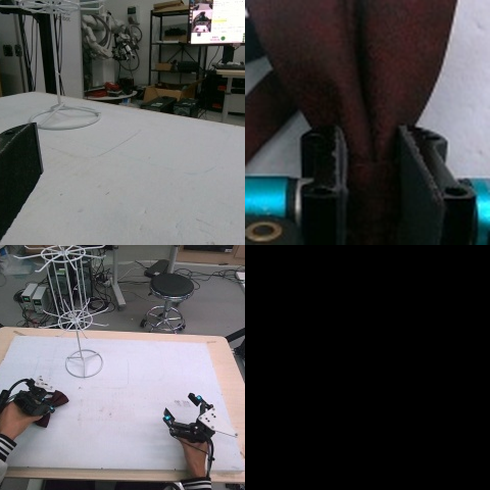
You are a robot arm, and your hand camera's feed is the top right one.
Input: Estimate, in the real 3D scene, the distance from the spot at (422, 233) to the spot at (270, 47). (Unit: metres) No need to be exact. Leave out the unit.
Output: 0.05
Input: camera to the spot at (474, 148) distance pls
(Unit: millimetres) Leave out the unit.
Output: 128
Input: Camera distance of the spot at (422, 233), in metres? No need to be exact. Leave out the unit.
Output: 0.08
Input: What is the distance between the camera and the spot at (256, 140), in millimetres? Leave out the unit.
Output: 112
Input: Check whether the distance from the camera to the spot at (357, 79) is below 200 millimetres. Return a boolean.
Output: true
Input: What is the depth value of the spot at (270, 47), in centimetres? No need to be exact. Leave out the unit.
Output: 9
